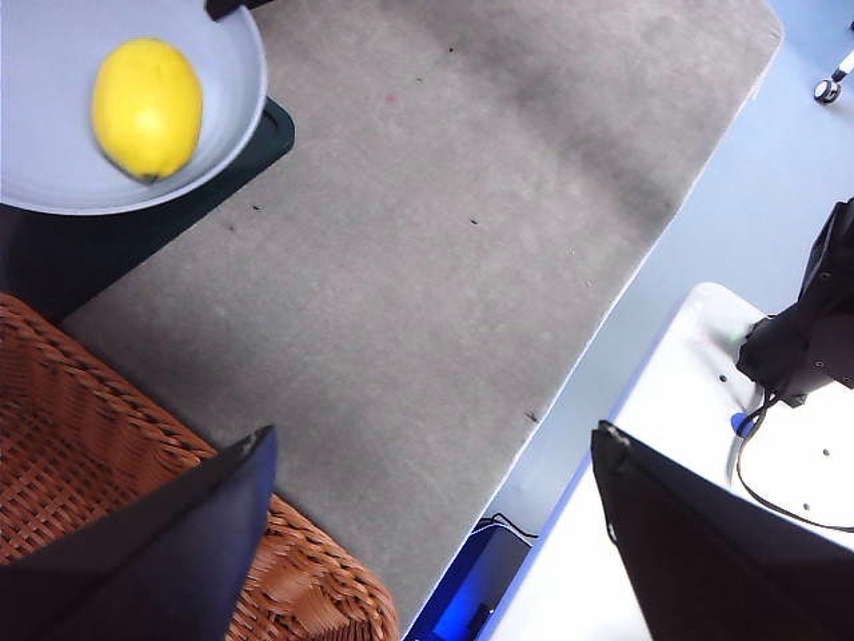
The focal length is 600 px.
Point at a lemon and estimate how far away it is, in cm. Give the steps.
Position in the image: (147, 88)
Endpoints: (142, 180), (150, 38)
Size in the image = sqrt((150 - 142)^2 + (180 - 38)^2) = 142 px
Actual size ≈ 9.3 cm
Depth = focal length * actual size / size in the image = 600 * 9.3 / 142 = 39.3 cm
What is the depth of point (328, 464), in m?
0.378
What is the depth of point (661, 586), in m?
0.082
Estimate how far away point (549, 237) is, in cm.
50.1
